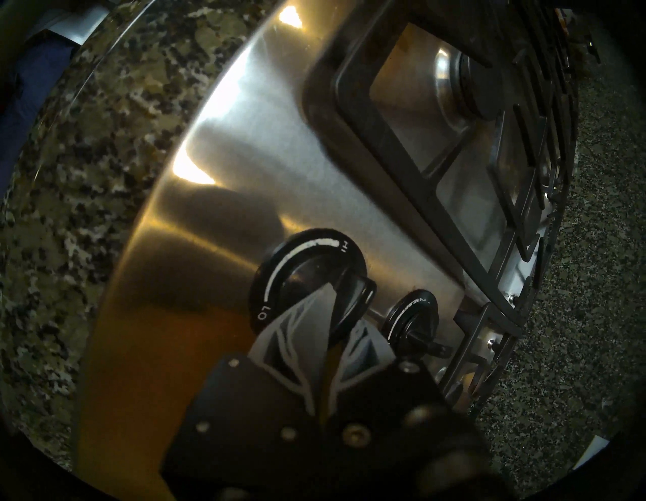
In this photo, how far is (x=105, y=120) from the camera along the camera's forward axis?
0.072 metres

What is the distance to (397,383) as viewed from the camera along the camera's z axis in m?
0.067

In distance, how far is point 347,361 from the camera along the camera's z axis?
8.2cm

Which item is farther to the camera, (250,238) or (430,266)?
(430,266)

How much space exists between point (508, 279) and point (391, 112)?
0.350m

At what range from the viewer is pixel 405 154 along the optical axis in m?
0.110

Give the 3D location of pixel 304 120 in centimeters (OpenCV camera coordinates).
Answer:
(-0.6, -5.6, 10.4)

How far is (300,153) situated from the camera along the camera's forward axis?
0.350 ft

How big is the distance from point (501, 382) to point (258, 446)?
529 mm

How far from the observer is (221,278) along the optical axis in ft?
0.332

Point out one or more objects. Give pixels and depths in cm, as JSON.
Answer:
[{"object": "black stove knob", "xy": [352, 297], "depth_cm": 11.2}]

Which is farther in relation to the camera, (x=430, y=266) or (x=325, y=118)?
(x=430, y=266)

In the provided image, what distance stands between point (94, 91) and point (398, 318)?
0.199 metres

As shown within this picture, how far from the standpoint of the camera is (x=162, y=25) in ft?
0.234

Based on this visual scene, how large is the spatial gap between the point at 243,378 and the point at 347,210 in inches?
3.56

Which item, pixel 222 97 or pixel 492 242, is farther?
pixel 492 242

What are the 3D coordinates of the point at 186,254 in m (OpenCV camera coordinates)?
(-0.051, 0.003, 0.092)

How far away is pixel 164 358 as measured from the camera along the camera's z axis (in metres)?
0.095
